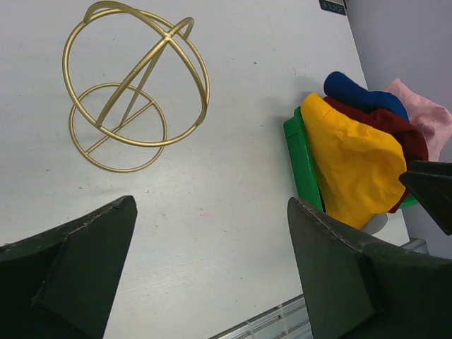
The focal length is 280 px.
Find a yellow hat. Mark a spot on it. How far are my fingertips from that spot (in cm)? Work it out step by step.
Where the fingertips would meet: pixel (210, 203), depth ≈ 14.9 cm
Yellow hat: pixel (360, 160), depth ≈ 46.9 cm
Forward = object depth − fingertip depth = 46.9 − 14.9 = 32.0 cm
Right of the fingertips ≈ 24.3 cm
Down from the fingertips ≈ -3.6 cm
Distance = √(forward² + right² + down²) = √(32.0² + 24.3² + (-3.6)²) = 40.3 cm
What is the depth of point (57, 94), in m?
0.40
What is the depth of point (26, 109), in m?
0.38
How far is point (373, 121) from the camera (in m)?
0.48
